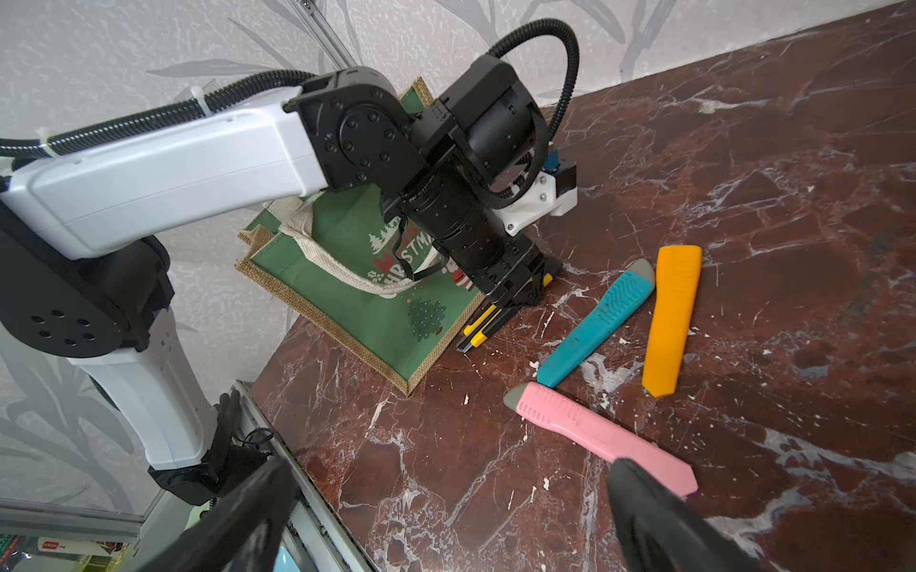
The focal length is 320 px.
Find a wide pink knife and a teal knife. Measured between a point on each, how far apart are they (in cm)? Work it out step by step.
Wide pink knife: pixel (532, 400), depth ~ 31.3 cm
Teal knife: pixel (631, 289), depth ~ 31.8 cm
Difference in the image plane ~ 14.1 cm
Depth difference = 31.8 - 31.3 = 0.5 cm
Distance = sqrt(difference in the image plane**2 + depth difference**2) = sqrt(14.1**2 + 0.5**2) = 14.1 cm
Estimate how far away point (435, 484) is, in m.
0.341
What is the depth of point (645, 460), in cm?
24.6
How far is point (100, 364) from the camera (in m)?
0.271
